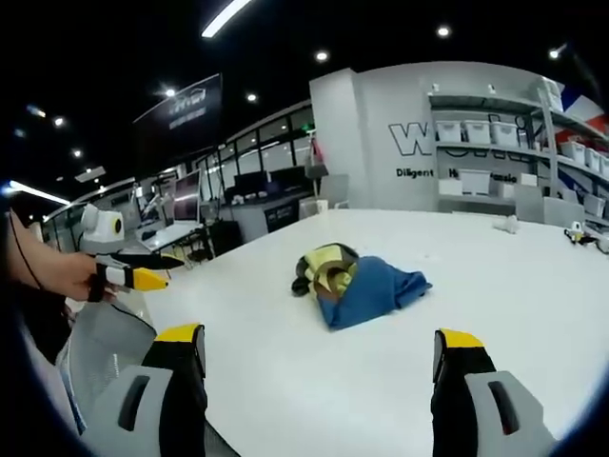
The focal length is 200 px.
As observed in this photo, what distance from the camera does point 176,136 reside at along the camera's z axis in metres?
0.633

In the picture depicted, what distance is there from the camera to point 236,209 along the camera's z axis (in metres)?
2.615

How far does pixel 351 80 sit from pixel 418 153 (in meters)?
1.369

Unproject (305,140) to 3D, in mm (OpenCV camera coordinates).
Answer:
(-198, -1954, 3678)

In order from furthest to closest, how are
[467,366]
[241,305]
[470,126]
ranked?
1. [470,126]
2. [241,305]
3. [467,366]

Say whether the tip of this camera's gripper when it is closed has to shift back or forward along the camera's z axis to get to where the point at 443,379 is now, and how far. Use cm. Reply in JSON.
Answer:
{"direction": "back", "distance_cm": 7.0}

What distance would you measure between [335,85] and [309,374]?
3136 millimetres

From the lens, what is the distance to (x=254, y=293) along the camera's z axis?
1.545 feet

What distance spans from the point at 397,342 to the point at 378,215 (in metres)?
0.845

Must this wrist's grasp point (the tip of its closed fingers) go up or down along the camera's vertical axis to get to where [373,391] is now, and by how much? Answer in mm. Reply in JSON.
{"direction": "down", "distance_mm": 141}

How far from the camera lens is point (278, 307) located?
1.346ft

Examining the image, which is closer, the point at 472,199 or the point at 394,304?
the point at 394,304

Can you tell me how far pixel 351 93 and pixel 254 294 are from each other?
2.801 m

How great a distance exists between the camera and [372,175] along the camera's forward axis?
2703mm

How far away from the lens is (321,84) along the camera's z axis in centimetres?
235.9

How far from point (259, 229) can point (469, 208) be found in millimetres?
2691

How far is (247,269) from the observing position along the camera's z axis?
603 millimetres

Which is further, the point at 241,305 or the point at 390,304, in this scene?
the point at 241,305

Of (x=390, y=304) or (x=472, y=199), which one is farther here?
(x=472, y=199)

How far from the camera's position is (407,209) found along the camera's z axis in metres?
2.577

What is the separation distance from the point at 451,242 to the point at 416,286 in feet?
1.124

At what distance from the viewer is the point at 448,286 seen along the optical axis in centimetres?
37.4

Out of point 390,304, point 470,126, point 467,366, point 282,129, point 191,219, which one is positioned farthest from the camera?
point 282,129

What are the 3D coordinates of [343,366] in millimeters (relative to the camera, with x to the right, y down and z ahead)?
(39, 184, 249)

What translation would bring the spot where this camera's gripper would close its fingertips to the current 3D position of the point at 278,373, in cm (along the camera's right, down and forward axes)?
(-6.6, 14.3, 11.8)

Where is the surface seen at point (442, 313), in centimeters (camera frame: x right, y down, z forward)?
(23.5, 13.9, 30.2)

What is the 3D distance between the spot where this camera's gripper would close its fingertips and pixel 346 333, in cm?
21.7
